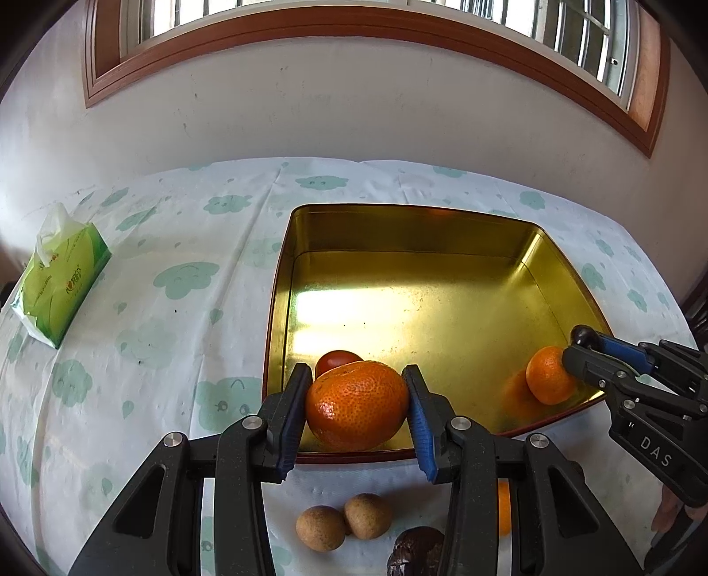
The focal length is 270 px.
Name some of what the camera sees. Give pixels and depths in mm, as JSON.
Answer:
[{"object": "gold tin", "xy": [443, 231], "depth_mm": 228}, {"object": "tangerine", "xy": [356, 406], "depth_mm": 89}]

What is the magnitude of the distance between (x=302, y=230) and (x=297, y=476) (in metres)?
0.176

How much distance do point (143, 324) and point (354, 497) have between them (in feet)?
0.663

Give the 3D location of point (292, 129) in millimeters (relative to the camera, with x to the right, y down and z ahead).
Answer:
(-126, -335, 450)

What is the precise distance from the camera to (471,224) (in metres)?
0.223

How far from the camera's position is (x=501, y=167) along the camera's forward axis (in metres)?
0.490

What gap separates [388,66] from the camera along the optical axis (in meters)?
0.355

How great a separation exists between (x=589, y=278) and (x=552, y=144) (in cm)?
39.5

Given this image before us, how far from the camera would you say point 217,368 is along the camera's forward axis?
0.524 ft

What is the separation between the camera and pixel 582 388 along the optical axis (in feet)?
0.525

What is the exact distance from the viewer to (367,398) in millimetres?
90

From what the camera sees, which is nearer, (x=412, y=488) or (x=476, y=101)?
(x=412, y=488)

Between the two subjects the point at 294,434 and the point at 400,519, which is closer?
the point at 294,434

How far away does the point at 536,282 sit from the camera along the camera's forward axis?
236 mm

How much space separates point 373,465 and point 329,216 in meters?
0.177

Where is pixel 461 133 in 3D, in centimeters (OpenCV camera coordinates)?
(21.3, -33.5, 44.6)

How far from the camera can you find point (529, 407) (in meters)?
0.154

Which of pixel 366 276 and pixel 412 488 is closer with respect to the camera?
pixel 412 488
